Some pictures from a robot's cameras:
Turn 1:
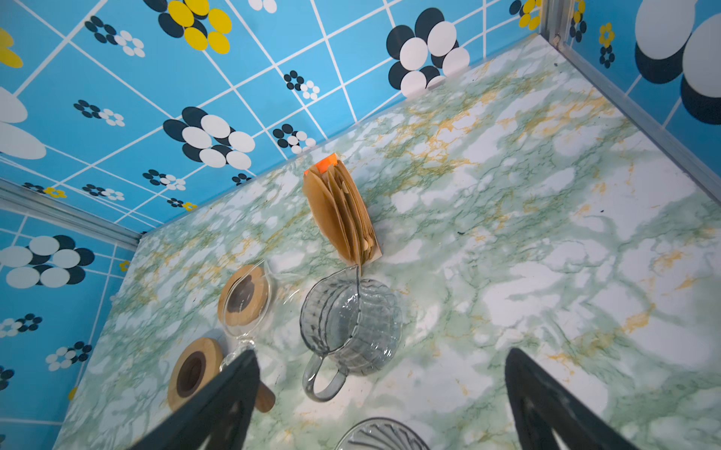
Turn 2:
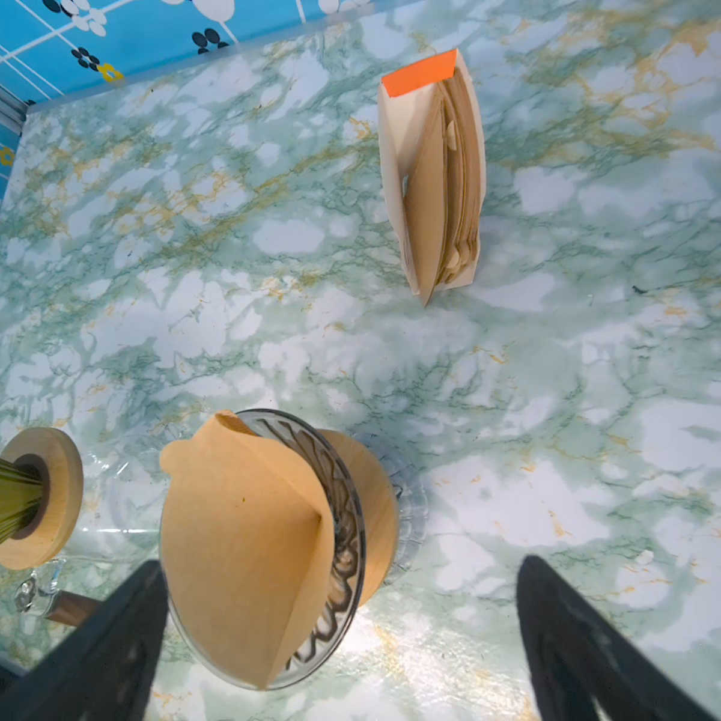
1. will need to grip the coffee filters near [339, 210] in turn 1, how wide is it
2.8 inches
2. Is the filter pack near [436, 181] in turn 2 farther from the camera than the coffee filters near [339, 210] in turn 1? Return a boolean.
false
